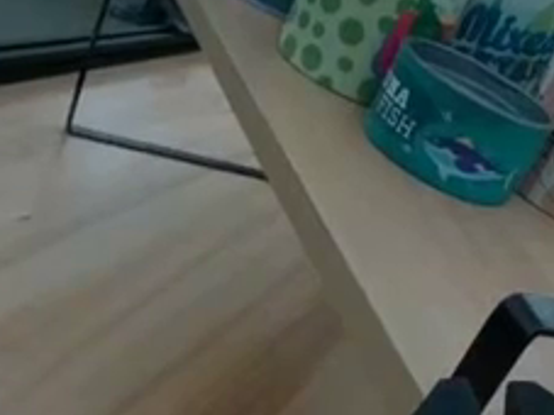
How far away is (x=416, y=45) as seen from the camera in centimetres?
28.8

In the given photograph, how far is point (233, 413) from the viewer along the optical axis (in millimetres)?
353

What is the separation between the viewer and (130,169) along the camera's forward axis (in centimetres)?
51.0

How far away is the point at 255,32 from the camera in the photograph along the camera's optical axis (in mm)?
333

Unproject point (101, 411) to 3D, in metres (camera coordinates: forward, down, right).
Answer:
(0.330, 0.083, -0.069)

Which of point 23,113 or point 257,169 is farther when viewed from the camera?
point 257,169

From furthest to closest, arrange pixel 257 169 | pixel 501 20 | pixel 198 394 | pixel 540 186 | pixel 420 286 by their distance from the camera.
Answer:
1. pixel 257 169
2. pixel 198 394
3. pixel 501 20
4. pixel 540 186
5. pixel 420 286

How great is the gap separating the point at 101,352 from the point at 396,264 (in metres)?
0.191

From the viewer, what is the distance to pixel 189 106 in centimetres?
62.5

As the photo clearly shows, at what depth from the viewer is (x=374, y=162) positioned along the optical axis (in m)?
0.264

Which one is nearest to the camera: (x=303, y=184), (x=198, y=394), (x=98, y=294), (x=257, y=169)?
(x=303, y=184)

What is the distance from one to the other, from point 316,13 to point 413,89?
0.204 feet

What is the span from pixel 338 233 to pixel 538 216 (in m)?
0.108

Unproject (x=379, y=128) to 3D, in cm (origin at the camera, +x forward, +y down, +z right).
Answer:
(27.6, -2.7, 3.6)

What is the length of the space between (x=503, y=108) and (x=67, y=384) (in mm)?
205

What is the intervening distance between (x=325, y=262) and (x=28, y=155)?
1.029 feet

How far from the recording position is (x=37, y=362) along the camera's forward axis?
1.118ft

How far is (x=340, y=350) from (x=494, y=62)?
0.566 ft

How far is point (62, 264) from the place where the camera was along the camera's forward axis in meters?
0.403

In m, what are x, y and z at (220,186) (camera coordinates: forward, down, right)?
(0.534, -0.013, -0.034)

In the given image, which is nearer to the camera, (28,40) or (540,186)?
(540,186)

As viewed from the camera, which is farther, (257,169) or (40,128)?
(257,169)

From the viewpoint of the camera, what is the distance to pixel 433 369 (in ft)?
0.552
